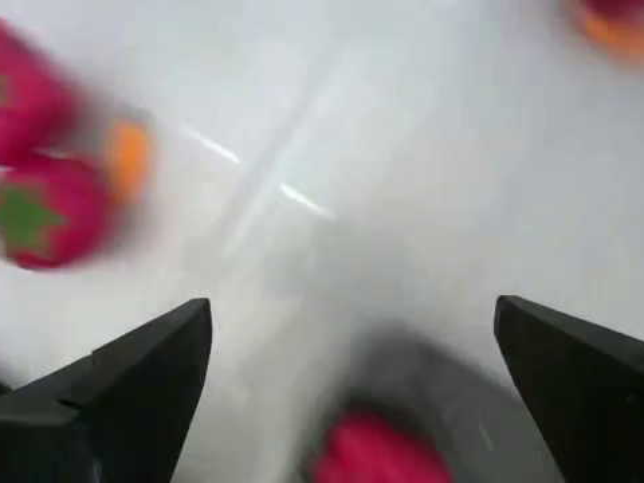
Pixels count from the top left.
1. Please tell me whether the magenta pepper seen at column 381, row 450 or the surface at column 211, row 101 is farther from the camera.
surface at column 211, row 101
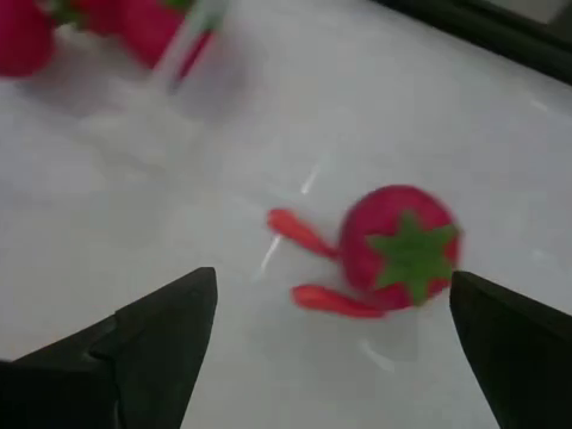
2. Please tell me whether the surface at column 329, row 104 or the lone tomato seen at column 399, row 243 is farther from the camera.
surface at column 329, row 104
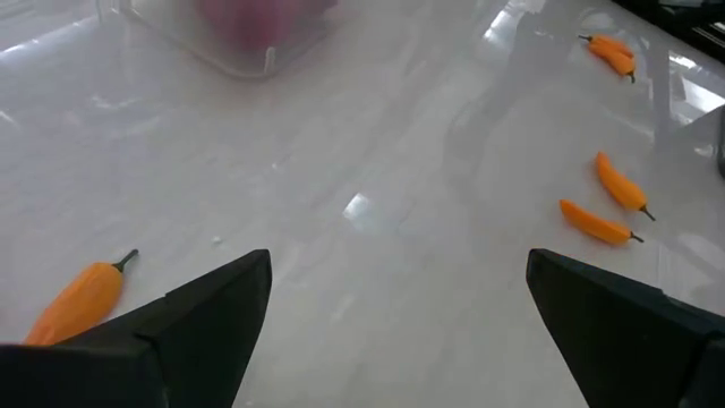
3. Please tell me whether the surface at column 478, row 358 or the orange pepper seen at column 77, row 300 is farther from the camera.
surface at column 478, row 358
